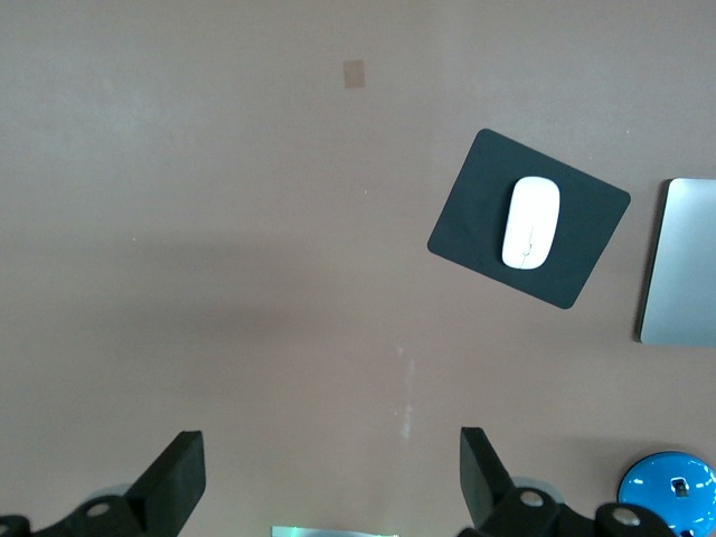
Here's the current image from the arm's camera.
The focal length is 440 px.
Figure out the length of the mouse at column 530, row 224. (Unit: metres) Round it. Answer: 0.11 m
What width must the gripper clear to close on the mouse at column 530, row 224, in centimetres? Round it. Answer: 6 cm
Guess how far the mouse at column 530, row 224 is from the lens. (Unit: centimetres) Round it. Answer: 53 cm
